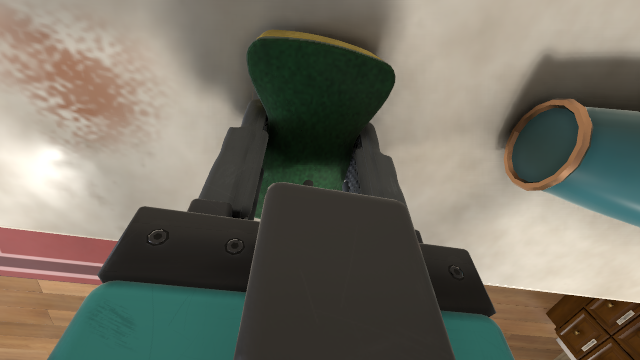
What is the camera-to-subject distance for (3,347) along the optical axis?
5.173 feet

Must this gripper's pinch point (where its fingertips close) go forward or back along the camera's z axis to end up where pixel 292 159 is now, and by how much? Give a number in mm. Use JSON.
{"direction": "back", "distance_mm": 19}

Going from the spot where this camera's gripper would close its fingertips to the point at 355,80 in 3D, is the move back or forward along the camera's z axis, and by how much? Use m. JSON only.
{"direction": "back", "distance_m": 0.037}

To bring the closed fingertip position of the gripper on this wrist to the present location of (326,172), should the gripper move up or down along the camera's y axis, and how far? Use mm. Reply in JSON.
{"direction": "down", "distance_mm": 24}

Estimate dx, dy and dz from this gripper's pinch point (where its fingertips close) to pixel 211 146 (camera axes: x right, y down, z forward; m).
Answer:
(-0.060, 0.007, 0.010)

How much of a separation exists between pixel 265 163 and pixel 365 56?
0.228 feet

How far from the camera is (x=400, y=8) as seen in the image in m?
0.133

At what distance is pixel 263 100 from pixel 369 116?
5.0 centimetres

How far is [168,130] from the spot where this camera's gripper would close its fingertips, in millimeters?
83

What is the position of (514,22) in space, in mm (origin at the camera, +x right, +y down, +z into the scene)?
(99, -80, 139)

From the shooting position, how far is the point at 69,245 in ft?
3.938

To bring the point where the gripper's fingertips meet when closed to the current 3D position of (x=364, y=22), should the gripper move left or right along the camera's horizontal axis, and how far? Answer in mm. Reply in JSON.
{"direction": "right", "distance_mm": 28}

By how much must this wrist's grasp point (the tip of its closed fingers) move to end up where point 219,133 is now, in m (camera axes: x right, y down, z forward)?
(-0.054, 0.000, 0.006)

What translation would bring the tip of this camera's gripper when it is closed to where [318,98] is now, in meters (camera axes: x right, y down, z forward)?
(0.005, -0.009, -0.034)

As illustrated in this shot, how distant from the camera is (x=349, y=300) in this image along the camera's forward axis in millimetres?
41

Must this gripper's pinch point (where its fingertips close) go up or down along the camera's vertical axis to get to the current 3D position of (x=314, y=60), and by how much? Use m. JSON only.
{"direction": "up", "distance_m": 0.022}

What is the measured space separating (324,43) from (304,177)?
0.063m

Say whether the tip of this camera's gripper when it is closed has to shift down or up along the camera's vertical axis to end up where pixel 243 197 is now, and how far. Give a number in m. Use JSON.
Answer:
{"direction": "down", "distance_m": 0.033}

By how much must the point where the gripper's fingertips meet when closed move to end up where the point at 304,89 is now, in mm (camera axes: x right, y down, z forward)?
(-1, -12, -37)

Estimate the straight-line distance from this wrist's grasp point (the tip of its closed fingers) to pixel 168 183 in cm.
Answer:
10.0
